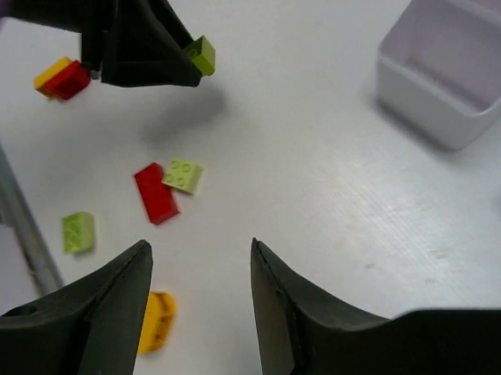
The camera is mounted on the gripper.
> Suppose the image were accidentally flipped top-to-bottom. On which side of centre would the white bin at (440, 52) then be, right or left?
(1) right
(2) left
1
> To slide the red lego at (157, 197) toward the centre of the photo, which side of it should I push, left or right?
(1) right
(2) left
2
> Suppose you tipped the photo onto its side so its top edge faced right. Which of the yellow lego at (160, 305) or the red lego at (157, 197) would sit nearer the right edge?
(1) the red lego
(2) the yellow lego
1
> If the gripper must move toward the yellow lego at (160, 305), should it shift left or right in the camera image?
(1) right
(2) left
2
